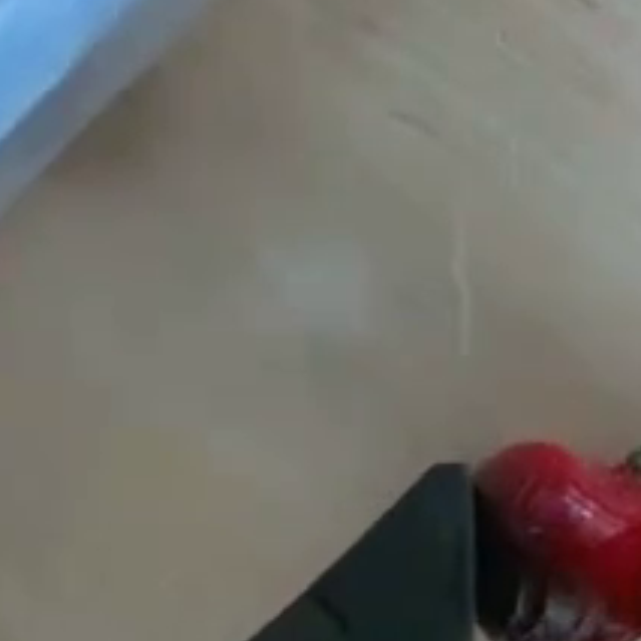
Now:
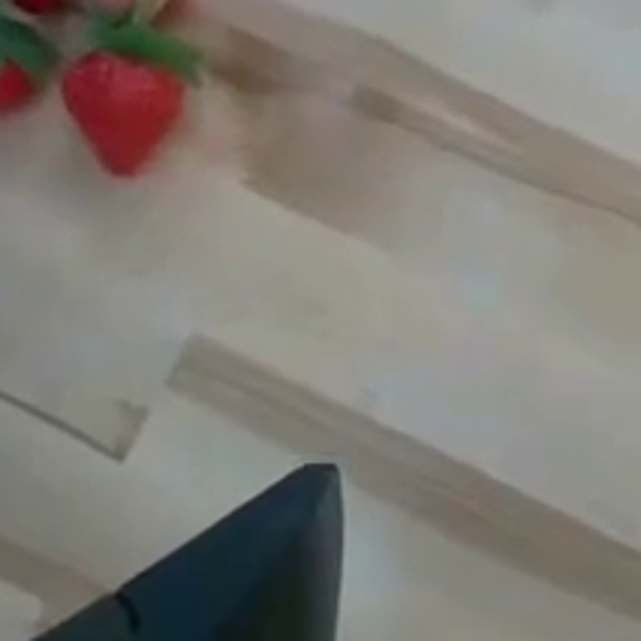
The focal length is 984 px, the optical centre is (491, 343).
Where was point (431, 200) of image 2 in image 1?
out of view
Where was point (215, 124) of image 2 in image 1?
out of view
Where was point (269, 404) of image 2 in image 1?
out of view
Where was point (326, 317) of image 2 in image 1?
out of view
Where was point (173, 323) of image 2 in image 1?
out of view
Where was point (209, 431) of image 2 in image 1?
out of view
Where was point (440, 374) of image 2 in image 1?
out of view
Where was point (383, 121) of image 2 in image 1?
out of view
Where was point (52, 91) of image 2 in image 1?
out of view
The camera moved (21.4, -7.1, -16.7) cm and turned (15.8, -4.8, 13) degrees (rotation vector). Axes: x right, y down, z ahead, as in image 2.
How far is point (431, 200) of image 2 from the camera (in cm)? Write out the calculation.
Match in image 1: out of view, so can't triangulate
Estimated depth ≈ 28.9 cm
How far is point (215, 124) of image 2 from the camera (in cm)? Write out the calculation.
Match in image 1: out of view, so can't triangulate
Estimated depth ≈ 29.5 cm
